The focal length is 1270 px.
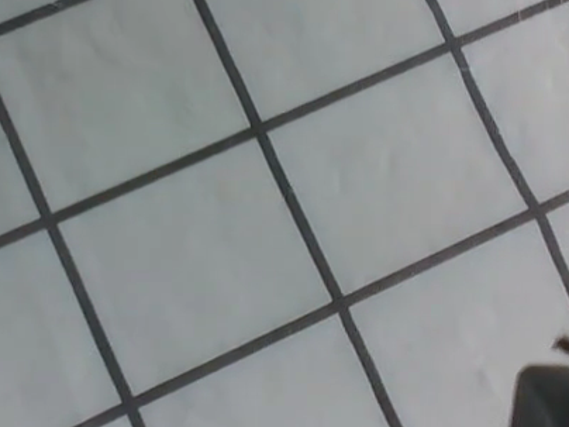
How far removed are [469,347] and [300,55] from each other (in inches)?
2.67

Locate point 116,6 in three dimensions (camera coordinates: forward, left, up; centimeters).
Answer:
(25.0, 3.3, 4.1)

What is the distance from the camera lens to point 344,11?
26.4cm

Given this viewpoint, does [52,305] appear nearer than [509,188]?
Yes

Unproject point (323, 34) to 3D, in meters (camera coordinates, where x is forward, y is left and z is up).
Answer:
(0.262, -0.008, 0.037)

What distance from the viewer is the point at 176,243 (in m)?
0.249

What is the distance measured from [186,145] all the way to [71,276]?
3.5 cm

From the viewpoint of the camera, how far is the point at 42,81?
0.244 metres

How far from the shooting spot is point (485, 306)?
0.872 ft

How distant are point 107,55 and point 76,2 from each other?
0.041 feet

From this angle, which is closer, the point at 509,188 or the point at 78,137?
the point at 78,137

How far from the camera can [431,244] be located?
26.4 cm

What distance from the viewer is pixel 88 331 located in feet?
0.792

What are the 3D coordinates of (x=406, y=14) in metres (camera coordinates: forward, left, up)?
(0.268, -0.025, 0.041)

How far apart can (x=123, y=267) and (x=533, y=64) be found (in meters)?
0.098

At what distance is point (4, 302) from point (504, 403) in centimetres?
10.2

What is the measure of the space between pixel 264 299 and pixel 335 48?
2.12 inches

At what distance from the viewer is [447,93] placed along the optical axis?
268 mm

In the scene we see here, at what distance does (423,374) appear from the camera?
0.260 m

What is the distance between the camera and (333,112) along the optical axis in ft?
0.856
